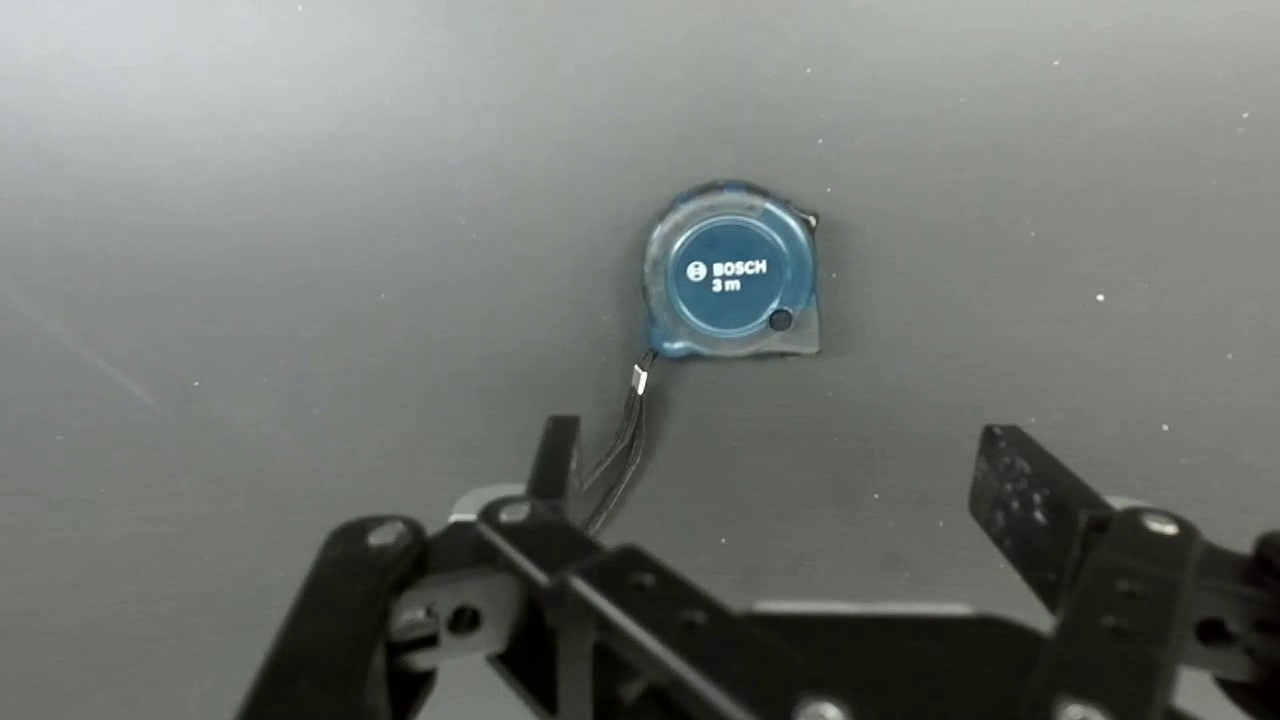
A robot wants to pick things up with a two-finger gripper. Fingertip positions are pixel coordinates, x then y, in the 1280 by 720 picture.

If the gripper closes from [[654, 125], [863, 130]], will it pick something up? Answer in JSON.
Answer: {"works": false, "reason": "misses"}

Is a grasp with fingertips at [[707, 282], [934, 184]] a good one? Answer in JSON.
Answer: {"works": false, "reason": "finger_hits_object"}

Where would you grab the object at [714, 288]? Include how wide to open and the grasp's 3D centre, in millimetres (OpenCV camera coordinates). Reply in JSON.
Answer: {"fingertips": [[619, 271], [837, 259]], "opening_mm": 80, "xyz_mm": [31, -36, 272]}

